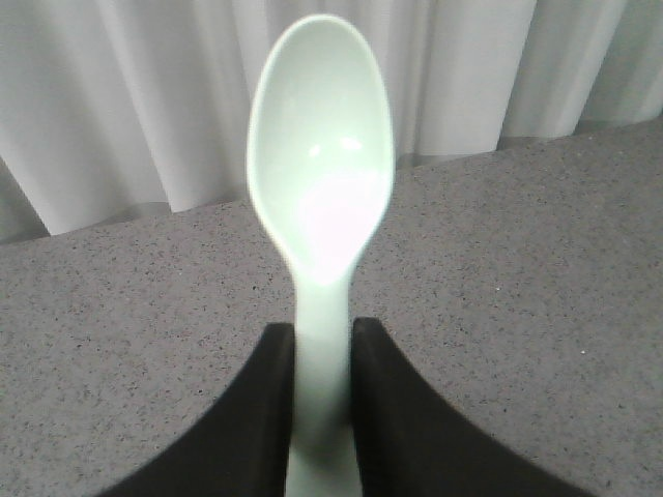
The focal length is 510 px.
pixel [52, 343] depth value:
53.2 centimeters
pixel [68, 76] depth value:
55.8 centimeters
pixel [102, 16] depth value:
48.1 centimeters
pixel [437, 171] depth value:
67.0 centimeters
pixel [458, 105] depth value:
64.3 centimeters
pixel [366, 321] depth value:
11.7 centimeters
